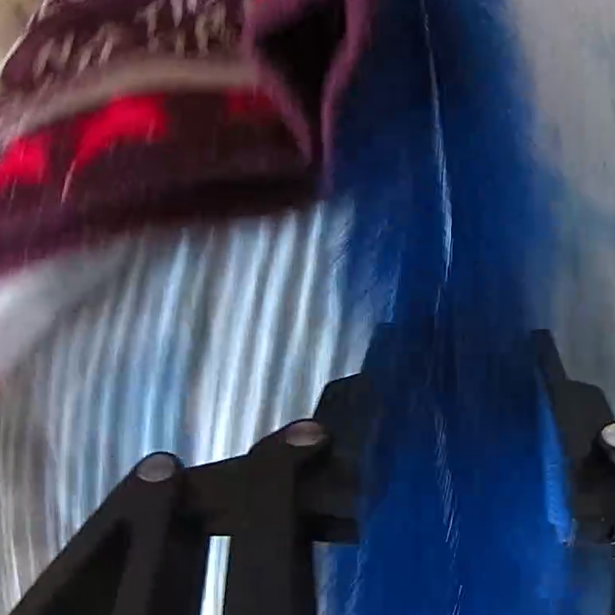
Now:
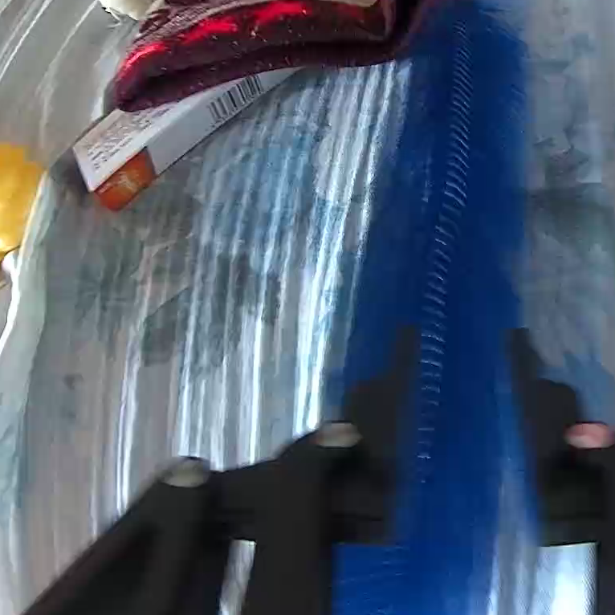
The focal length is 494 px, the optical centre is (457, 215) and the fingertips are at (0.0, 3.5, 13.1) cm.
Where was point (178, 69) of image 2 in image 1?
out of view
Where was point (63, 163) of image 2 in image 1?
out of view
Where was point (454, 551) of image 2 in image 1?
out of view
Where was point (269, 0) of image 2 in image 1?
[107, 96]
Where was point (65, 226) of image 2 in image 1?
out of view
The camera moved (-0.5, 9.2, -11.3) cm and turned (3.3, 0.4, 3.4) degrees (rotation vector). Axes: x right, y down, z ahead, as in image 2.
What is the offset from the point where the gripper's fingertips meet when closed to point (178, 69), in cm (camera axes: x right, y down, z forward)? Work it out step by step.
In image 1: out of view, so can't triangulate
Depth by eye ≈ 20.5 cm
Right of the camera ≈ -13.6 cm
Down from the camera ≈ -7.1 cm
Offset = (right, down, depth) - fingertips = (-13.6, -7.1, 20.5) - (0.0, 3.5, 13.1) = (-13.6, -10.6, 7.4) cm
Would the fingertips close on that exact spot? no
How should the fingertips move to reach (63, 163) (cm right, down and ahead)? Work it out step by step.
In image 1: out of view, so can't triangulate
Depth by eye ≈ 20.1 cm
Right of the camera ≈ -21.2 cm
Down from the camera ≈ -2.8 cm
Offset = (right, down, depth) - fingertips = (-21.2, -2.8, 20.1) - (0.0, 3.5, 13.1) = (-21.2, -6.3, 7.0) cm
Would the fingertips close on that exact spot? no
